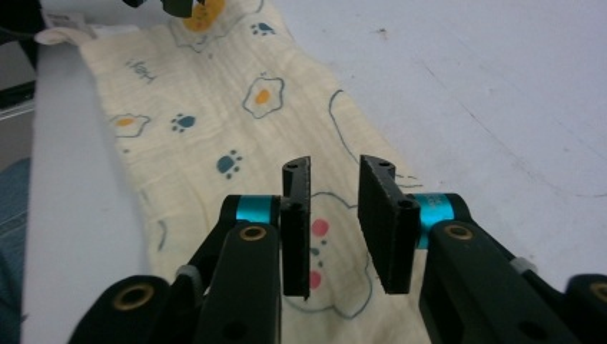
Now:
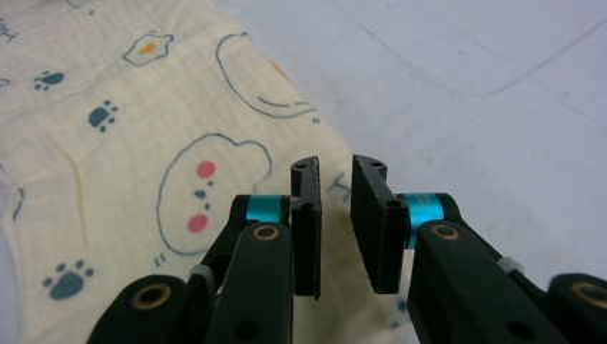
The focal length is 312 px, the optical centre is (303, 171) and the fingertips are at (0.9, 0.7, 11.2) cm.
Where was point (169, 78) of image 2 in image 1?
[285, 131]
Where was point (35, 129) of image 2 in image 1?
[174, 169]
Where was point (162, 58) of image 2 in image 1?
[277, 110]
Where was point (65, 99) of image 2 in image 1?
[198, 144]
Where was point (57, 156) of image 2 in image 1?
[192, 197]
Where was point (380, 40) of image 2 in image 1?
[483, 125]
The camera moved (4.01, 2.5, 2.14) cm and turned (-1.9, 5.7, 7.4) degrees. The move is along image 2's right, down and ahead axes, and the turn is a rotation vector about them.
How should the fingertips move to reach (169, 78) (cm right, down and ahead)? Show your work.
Match in image 1: (285, 131)
Lens distortion: small
With the camera's turn undone = (285, 131) rotated by (1.9, -5.7, -7.4) degrees = (248, 125)
Shift in x = 248 - 169 = 79 px
Pixels from centre = 248 - 303 = -55 px
Depth = (focal length * move right - pixels from centre * move ahead) / shift = (312 * 4.01 - (-55) * 2.14) / 79 = (1251.12 - (-117.7)) / 79 = 1368.82 / 79 = 17.3 cm
Right of the camera = (x - centre x) * depth / focal length = (169 - 303) * 17.3 / 312 = -7.4 cm
Down from the camera = (y - centre y) * depth / focal length = (78 - 171) * 17.3 / 312 = -5.2 cm
From the fingertips = (right, down, depth) - fingertips = (-7.4, -5.2, 17.3) - (0.9, 0.7, 11.2) = (-8.3, -5.9, 6.1) cm
Between the fingers? no
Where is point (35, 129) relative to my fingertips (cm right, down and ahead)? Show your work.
Match in image 1: (174, 169)
Lens distortion: small
With the camera's turn undone = (174, 169) rotated by (1.9, -5.7, -7.4) degrees = (136, 178)
Shift in x = 136 - 35 = 101 px
Pixels from centre = 136 - 303 = -167 px
Depth = (focal length * move right - pixels from centre * move ahead) / shift = (312 * 4.01 - (-167) * 2.14) / 101 = (1251.12 - (-357.38)) / 101 = 1608.5 / 101 = 15.9 cm
Right of the camera: about -13.8 cm
Down from the camera: about -2.2 cm
From the fingertips = (right, down, depth) - fingertips = (-13.8, -2.2, 15.9) - (0.9, 0.7, 11.2) = (-14.7, -2.9, 4.7) cm
Between the fingers? no
